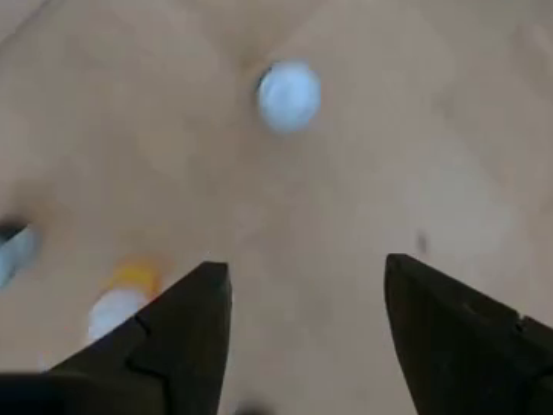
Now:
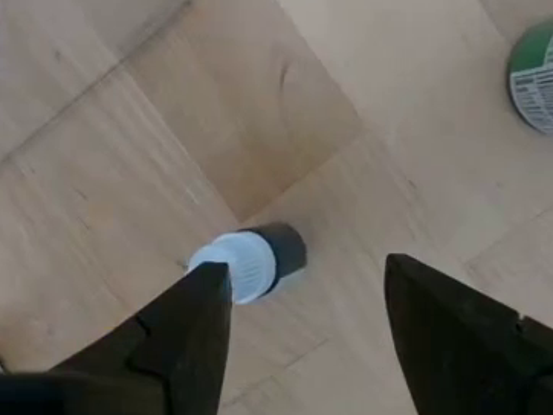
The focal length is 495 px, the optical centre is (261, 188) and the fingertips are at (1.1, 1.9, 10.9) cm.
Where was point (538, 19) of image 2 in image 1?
out of view
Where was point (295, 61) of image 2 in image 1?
out of view
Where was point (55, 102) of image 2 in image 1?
out of view
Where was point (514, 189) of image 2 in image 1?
[469, 31]
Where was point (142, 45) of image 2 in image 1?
out of view
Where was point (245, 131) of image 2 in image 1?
out of view
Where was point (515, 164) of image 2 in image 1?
[469, 7]
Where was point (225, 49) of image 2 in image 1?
out of view
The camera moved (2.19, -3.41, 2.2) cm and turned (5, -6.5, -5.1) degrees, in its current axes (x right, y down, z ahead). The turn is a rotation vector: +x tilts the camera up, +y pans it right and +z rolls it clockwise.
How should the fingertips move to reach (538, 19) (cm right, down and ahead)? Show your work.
In image 1: out of view, so can't triangulate
Depth by eye ≈ 14.1 cm
Right of the camera = (x - centre x) * depth / focal length = (538 - 261) * 14.1 / 495 = 7.9 cm
Down from the camera = (y - centre y) * depth / focal length = (19 - 188) * 14.1 / 495 = -4.8 cm
Offset = (right, down, depth) - fingertips = (7.9, -4.8, 14.1) - (1.1, 1.9, 10.9) = (6.8, -6.7, 3.2) cm
Is that point where the fingertips would close? no
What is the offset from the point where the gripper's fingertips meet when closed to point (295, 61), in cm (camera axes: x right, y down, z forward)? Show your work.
In image 1: out of view, so can't triangulate
Depth by eye ≈ 14.5 cm
Right of the camera = (x - centre x) * depth / focal length = (295 - 261) * 14.5 / 495 = 1.0 cm
Down from the camera = (y - centre y) * depth / focal length = (61 - 188) * 14.5 / 495 = -3.7 cm
Offset = (right, down, depth) - fingertips = (1.0, -3.7, 14.5) - (1.1, 1.9, 10.9) = (-0.1, -5.6, 3.6) cm
Is that point where the fingertips would close? no
